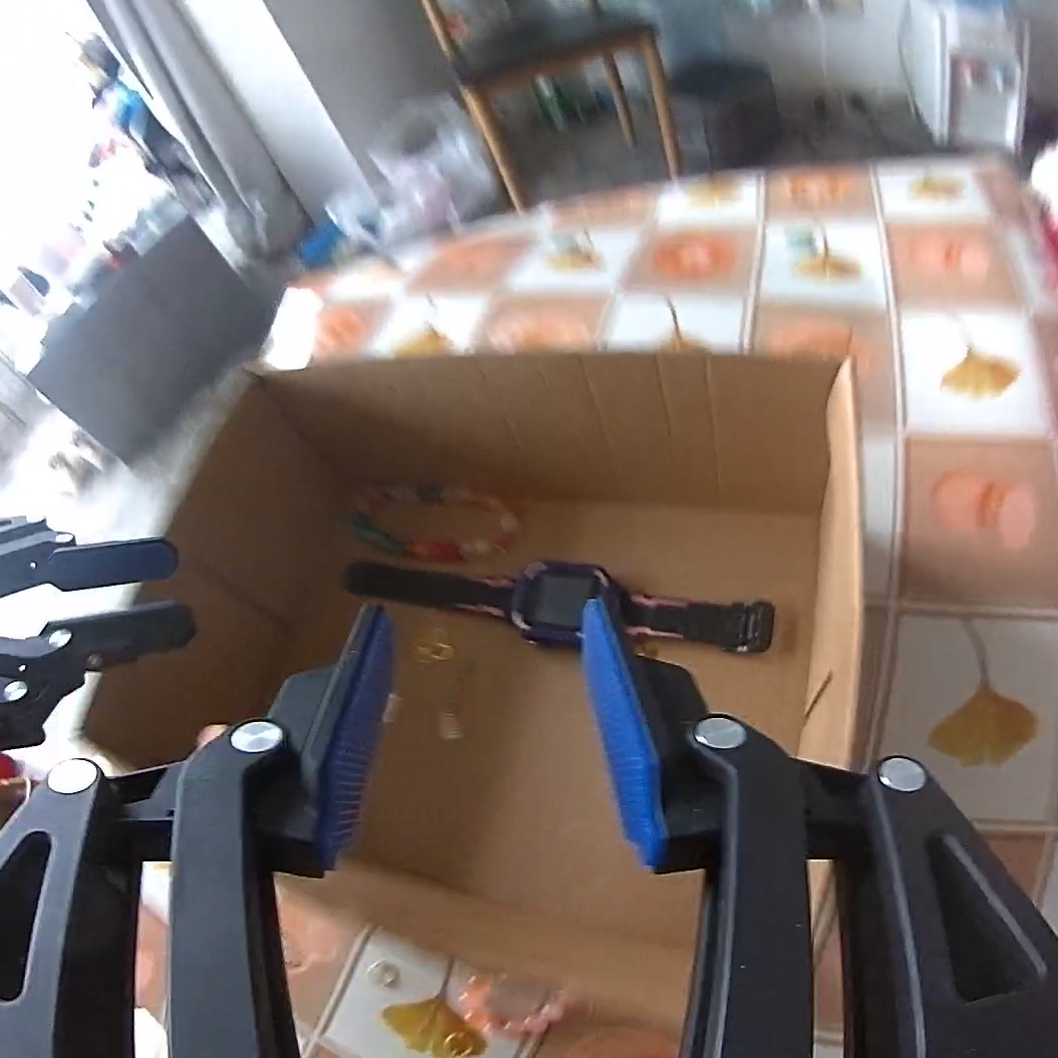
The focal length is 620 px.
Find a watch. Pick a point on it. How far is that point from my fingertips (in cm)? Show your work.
Where the fingertips would meet: at (498, 638), depth ≈ 12.9 cm
Watch: at (544, 599), depth ≈ 28.7 cm
Ahead = object depth - fingertip depth = 28.7 - 12.9 = 15.8 cm
Right of the fingertips ≈ 2.3 cm
Down from the fingertips ≈ 2.5 cm
Distance = √(ahead² + right² + down²) = √(15.8² + 2.3² + 2.5²) = 16.2 cm
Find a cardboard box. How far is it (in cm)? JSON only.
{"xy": [705, 476], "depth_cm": 27.6}
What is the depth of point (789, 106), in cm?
128.6
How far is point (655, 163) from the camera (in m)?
1.306
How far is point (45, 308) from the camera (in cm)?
116.0
